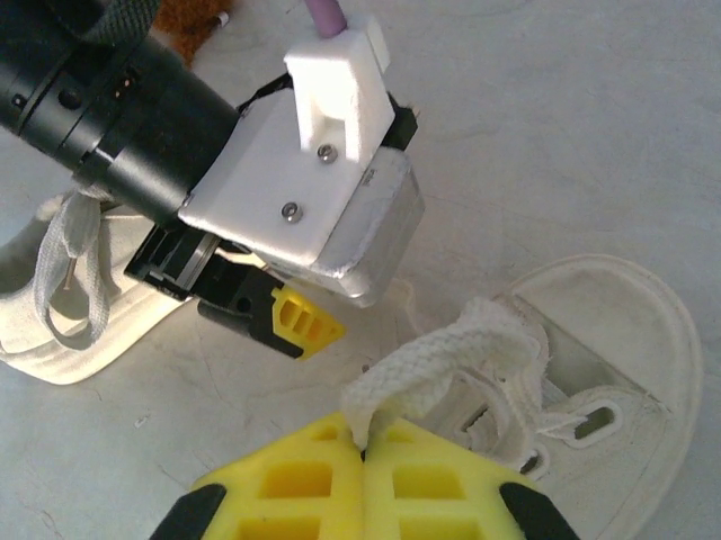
depth at the point at (358, 484) = 6 cm
straight-line distance the point at (233, 457) to the point at (367, 149) = 20 cm
point-to-point distance the point at (52, 87)–the point at (337, 455) = 14 cm
